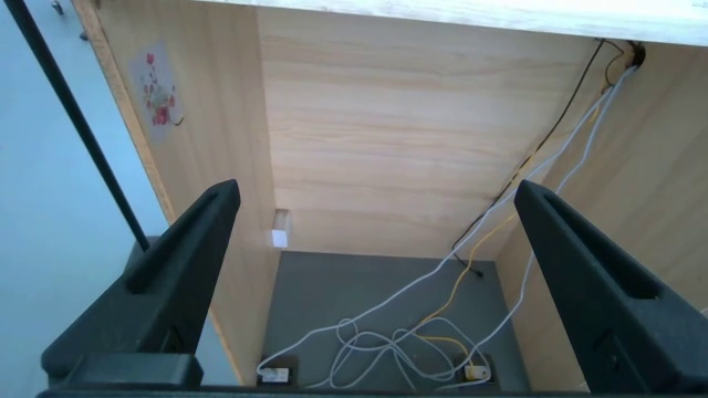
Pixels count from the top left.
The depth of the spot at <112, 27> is 23.6 cm.
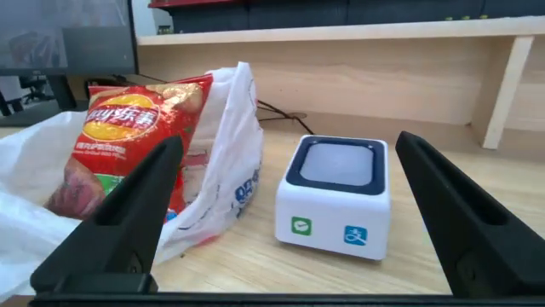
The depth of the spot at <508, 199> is 31.6 cm.
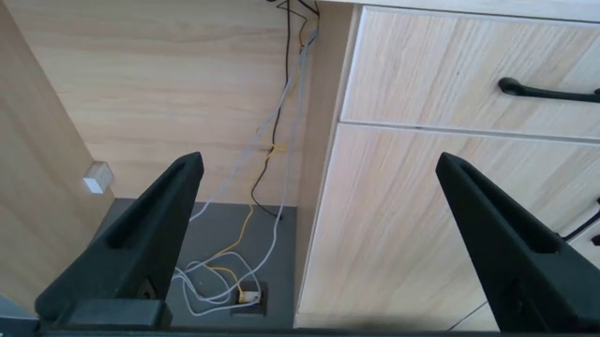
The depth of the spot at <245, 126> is 100.1 cm.
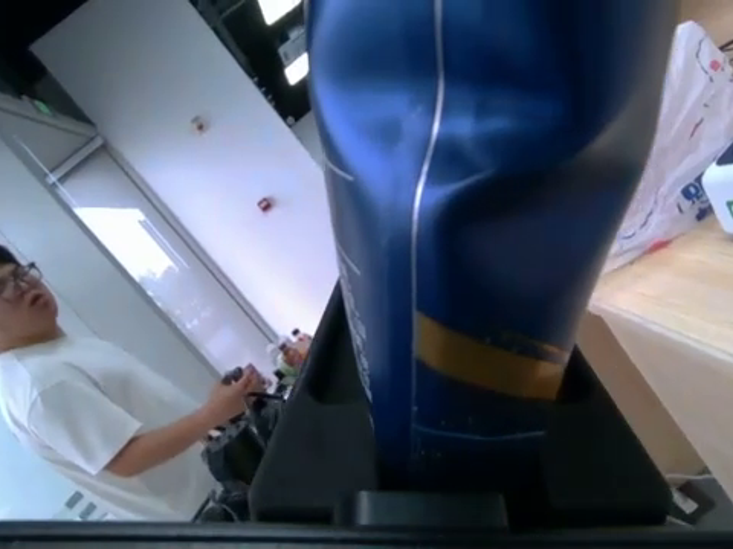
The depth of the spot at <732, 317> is 31.4 cm.
